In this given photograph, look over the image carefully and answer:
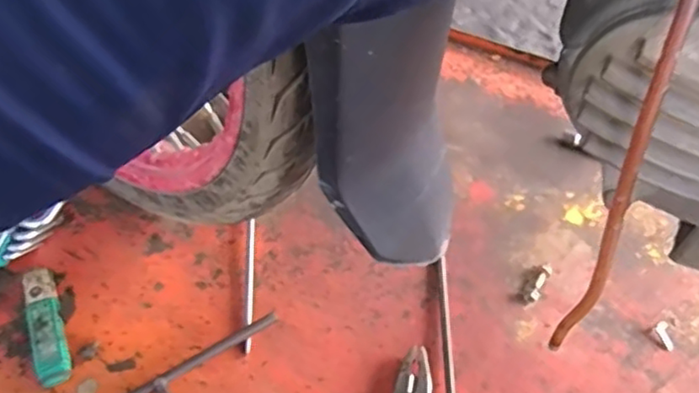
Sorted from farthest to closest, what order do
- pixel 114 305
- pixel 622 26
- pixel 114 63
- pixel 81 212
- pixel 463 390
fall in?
pixel 81 212 > pixel 114 305 > pixel 463 390 > pixel 622 26 > pixel 114 63

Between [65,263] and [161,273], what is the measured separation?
83 mm

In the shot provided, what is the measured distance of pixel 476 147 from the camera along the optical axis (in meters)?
0.63

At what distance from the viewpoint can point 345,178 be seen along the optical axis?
0.983ft

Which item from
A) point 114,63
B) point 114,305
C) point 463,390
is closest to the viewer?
point 114,63

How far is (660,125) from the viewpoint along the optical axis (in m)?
0.20

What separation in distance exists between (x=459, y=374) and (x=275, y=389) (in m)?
0.14

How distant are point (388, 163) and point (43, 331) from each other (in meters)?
0.33

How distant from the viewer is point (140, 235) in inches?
22.27

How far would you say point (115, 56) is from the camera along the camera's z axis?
150mm

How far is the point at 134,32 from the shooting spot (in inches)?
5.70

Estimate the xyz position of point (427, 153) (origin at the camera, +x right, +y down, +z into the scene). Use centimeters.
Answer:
(4.1, -2.3, 34.0)

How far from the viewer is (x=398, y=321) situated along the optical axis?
1.684 ft

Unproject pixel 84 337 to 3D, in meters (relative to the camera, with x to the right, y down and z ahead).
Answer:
(-0.209, 0.111, 0.505)

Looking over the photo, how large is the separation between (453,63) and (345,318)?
0.33 meters

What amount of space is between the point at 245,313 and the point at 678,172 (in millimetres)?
376

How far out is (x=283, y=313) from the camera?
0.52 metres

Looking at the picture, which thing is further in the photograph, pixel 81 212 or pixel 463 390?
pixel 81 212

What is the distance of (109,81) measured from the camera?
15.4 centimetres

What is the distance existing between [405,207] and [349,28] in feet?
0.38

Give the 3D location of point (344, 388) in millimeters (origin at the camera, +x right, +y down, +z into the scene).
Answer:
(-3, 144, 481)

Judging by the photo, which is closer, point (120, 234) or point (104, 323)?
point (104, 323)

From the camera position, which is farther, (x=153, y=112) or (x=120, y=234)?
(x=120, y=234)
